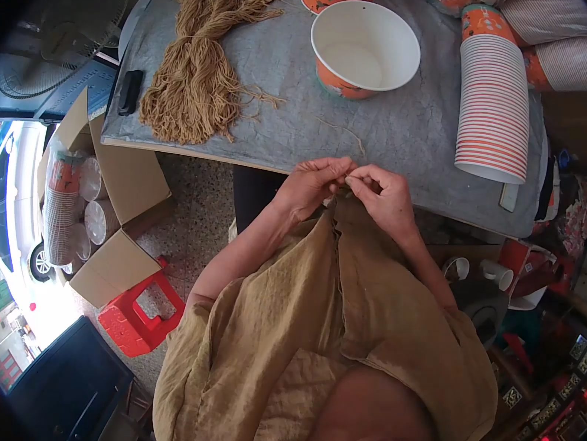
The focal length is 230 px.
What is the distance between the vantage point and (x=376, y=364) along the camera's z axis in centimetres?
16.3

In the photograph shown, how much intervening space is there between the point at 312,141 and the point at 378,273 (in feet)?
0.863

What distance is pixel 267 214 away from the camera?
0.343 metres

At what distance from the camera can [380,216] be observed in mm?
310

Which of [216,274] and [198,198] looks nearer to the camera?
[216,274]

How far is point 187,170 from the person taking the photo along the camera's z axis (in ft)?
3.497

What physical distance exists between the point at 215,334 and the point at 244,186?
42.5 centimetres

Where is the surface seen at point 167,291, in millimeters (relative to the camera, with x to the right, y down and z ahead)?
(-722, 400, 1110)

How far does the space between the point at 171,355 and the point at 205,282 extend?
0.143 metres

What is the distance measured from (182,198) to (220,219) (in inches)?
9.67

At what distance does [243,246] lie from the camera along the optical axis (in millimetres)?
353

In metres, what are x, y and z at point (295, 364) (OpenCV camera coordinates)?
(0.000, 0.125, 0.170)

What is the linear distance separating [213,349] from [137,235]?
119.0 cm

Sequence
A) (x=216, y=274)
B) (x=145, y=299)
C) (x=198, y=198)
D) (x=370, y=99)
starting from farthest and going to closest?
(x=145, y=299), (x=198, y=198), (x=370, y=99), (x=216, y=274)

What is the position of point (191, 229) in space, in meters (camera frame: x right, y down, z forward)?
(-0.544, 0.049, 1.137)

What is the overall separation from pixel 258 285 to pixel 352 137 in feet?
1.031

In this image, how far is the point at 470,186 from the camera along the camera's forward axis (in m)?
0.420

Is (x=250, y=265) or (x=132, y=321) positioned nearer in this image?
(x=250, y=265)

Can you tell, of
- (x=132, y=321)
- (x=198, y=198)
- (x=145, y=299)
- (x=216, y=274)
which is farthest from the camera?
(x=145, y=299)

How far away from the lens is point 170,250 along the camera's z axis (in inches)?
45.93

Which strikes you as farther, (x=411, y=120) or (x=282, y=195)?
(x=411, y=120)

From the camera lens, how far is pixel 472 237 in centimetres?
100.7

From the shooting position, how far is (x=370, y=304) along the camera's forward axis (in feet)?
0.708
